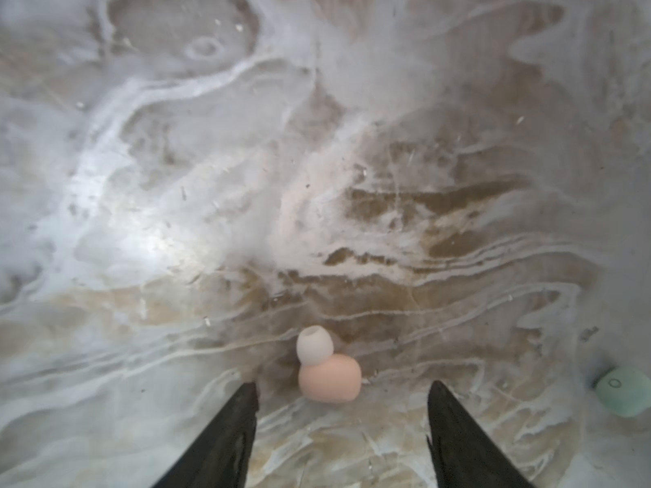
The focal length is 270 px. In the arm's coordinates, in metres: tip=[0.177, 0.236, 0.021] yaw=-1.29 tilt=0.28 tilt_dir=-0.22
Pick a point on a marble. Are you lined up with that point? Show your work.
Marble: pixel (451, 178)
Where the gripper would land: (339, 394)
Gap right in the picture ≈ 0.040 m
Gap up in the picture ≈ 0.069 m
Picture right, in the arm's axes = (cos(yaw), sin(yaw)) = (cos(-1.29), sin(-1.29)) = (0.277, -0.961)
Picture up, in the arm's axes = (-sin(yaw), cos(yaw)) = (0.961, 0.277)
Move = gap right * picture right + gap up * picture up = 0.040 * (0.277, -0.961) + 0.069 * (0.961, 0.277) = (0.077, -0.019) m
Goal = tip + move = (0.177, 0.236) + (0.077, -0.019) = (0.254, 0.217) m
Distance to move = sqrt(0.077^2 + (-0.019)^2) = 0.079 m
Lined up (within 0.02 m)? 0.079 >= 0.02, so no
